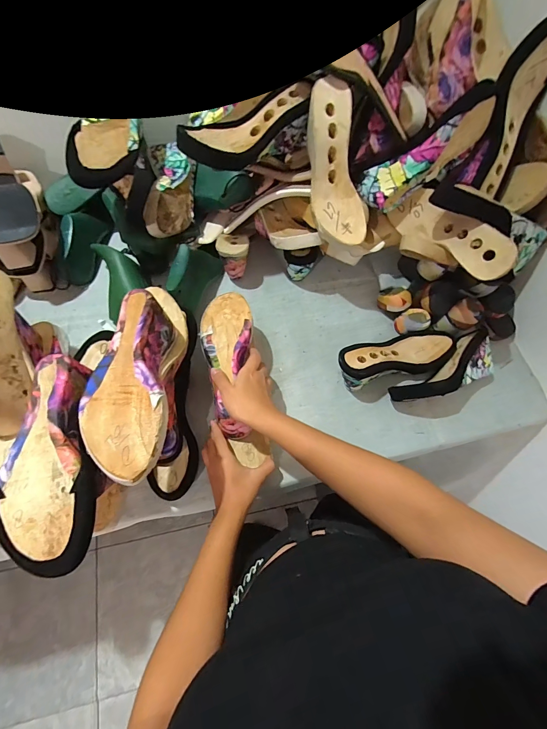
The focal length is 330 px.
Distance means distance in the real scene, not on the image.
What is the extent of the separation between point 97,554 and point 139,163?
1.199m

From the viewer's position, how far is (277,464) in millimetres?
534

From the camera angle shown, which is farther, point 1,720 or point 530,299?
point 1,720

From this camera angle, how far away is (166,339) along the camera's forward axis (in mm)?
436

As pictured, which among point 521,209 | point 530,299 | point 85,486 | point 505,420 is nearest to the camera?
point 85,486

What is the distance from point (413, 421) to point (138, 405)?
457mm

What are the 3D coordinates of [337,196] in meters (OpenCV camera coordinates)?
(0.104, -0.275, 0.536)

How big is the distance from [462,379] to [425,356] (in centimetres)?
7.6

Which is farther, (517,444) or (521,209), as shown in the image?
(517,444)

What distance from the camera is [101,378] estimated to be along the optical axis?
34.4 centimetres

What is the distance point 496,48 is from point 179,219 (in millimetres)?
614

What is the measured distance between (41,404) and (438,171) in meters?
0.644

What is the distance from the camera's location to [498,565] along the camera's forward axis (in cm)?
24.0

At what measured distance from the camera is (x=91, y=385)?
0.339 meters

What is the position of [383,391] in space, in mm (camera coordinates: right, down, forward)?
(198, 49, 588)

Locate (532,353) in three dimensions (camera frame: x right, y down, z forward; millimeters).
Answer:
(586, -26, 743)

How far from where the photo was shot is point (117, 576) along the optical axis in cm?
111.3

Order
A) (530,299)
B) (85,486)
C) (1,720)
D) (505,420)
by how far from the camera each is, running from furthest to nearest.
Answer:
(1,720) > (530,299) > (505,420) > (85,486)

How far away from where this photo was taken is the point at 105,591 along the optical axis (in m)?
1.096

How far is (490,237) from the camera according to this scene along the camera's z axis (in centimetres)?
45.8

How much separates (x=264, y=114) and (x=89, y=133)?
0.258 meters

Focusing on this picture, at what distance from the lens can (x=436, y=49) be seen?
1.726ft

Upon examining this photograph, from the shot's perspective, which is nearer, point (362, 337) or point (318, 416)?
point (318, 416)
